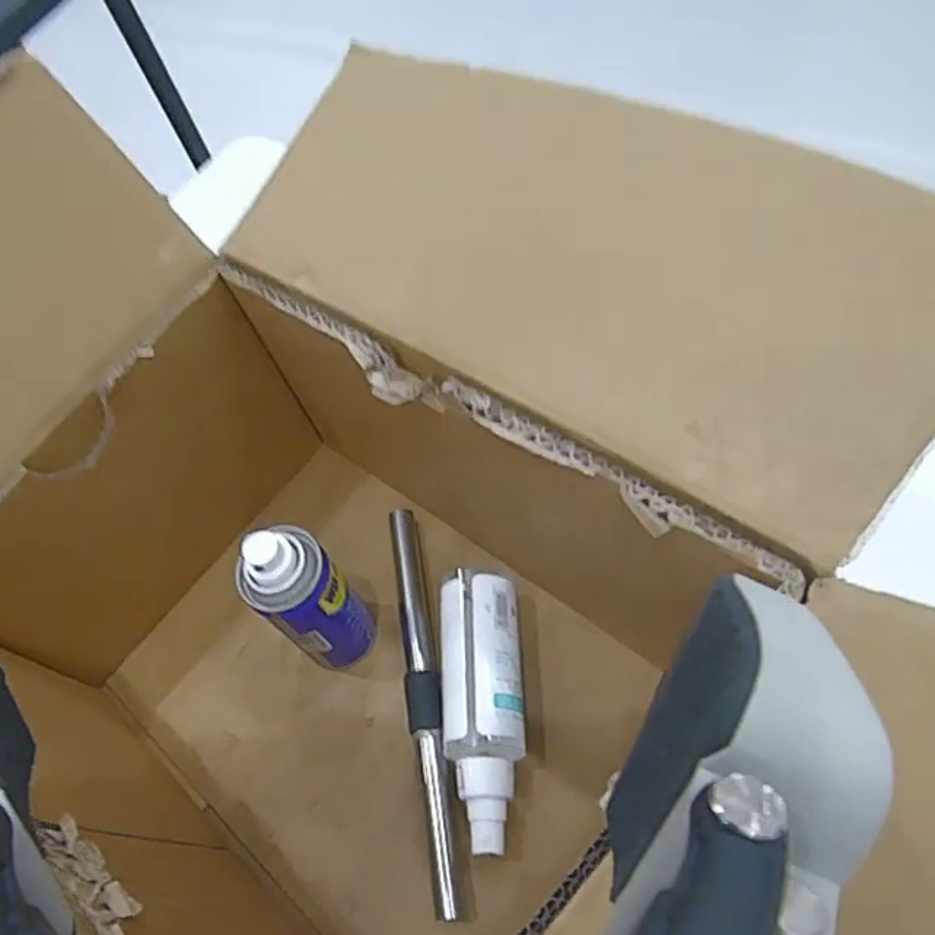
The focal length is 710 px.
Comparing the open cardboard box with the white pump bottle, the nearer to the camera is the open cardboard box.
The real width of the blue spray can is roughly 0.039 m.
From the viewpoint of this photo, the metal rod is 0.357 m away.
